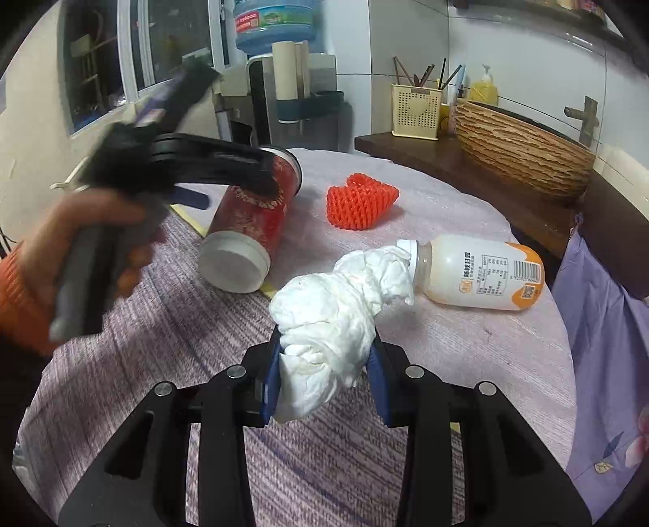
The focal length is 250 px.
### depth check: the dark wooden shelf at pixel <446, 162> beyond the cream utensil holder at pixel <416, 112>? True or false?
False

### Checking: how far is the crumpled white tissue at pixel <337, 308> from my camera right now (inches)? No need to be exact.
4 inches

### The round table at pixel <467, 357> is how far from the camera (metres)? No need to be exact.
0.17 metres

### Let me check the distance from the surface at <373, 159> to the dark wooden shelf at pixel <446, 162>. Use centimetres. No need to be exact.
17 centimetres

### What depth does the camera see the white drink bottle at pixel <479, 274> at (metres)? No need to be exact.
0.17 metres

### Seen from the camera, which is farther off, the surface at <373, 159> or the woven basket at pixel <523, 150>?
The surface at <373, 159>

